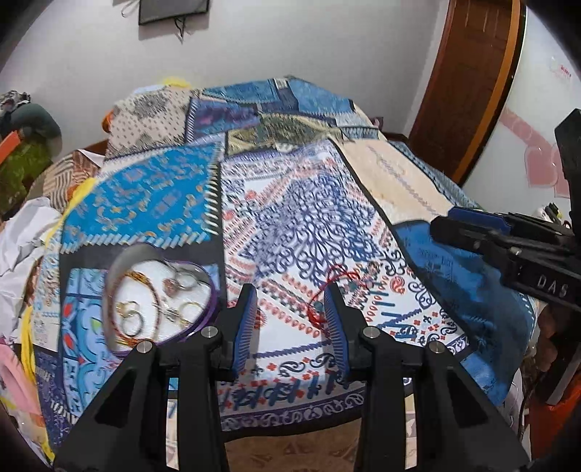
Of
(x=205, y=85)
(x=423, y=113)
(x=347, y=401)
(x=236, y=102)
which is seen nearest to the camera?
(x=347, y=401)

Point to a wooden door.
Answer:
(468, 73)

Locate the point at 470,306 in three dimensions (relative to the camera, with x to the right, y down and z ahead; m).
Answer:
(0.136, 0.054, 0.121)

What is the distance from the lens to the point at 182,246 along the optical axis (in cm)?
20.6

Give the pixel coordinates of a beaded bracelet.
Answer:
(120, 290)

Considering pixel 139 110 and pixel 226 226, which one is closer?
pixel 226 226

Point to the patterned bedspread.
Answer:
[290, 203]

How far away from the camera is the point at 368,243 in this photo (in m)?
0.182

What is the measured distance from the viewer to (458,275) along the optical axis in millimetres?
148

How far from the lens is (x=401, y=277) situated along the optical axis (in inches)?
6.31

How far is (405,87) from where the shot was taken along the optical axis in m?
1.507

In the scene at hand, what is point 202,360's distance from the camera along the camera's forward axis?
0.063 metres

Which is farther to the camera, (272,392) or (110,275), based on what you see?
(110,275)

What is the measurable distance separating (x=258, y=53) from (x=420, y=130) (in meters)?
1.598

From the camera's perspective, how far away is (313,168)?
0.247 meters

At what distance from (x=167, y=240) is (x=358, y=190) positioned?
0.696 feet

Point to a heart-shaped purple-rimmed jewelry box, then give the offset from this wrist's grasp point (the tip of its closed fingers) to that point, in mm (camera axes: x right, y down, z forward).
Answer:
[159, 297], offset (-100, 13, 13)

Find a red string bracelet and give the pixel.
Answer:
(313, 313)

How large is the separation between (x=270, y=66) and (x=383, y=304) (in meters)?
1.503

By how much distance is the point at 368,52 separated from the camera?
46.61 inches

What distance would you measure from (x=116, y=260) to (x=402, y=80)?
219.9 centimetres

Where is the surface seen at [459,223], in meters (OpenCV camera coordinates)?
(0.112, -0.007, 0.118)
